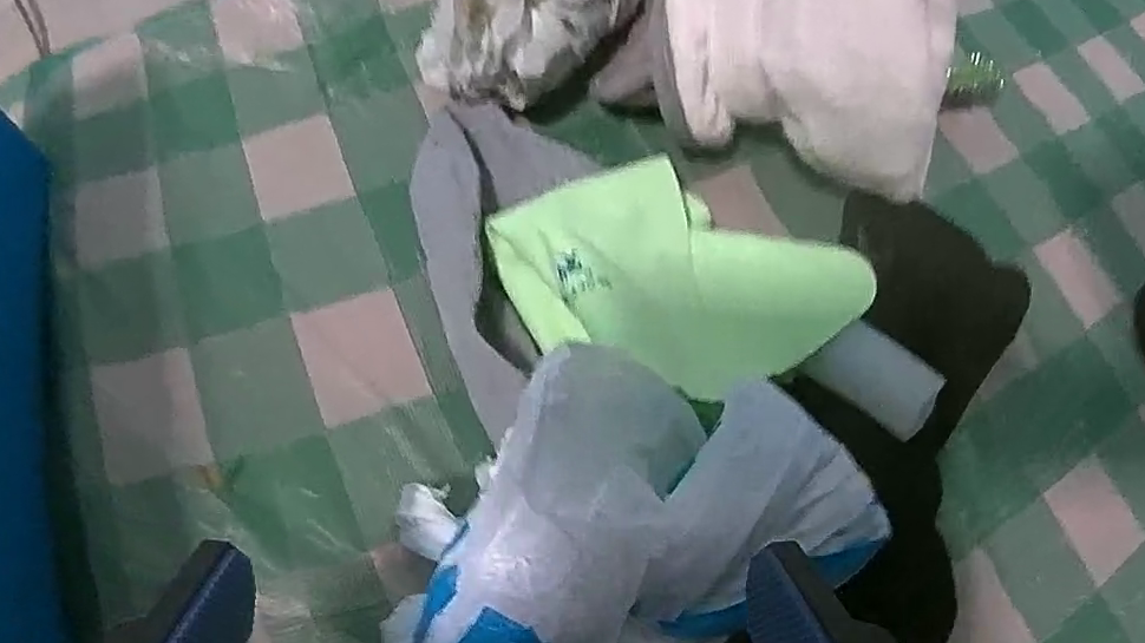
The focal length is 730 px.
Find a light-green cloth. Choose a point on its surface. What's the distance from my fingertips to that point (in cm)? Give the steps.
Where the fingertips would meet: pixel (494, 539), depth ~ 13.1 cm
Light-green cloth: pixel (621, 261), depth ~ 17.4 cm
Ahead = object depth - fingertip depth = 17.4 - 13.1 = 4.3 cm
Right of the fingertips ~ 3.1 cm
Down from the fingertips ~ -5.6 cm
Straight-line distance = sqrt(ahead**2 + right**2 + down**2) = sqrt(4.3**2 + 3.1**2 + (-5.6)**2) = 7.7 cm
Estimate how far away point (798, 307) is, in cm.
17.6
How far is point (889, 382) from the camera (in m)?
0.161
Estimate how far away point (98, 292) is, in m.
0.195
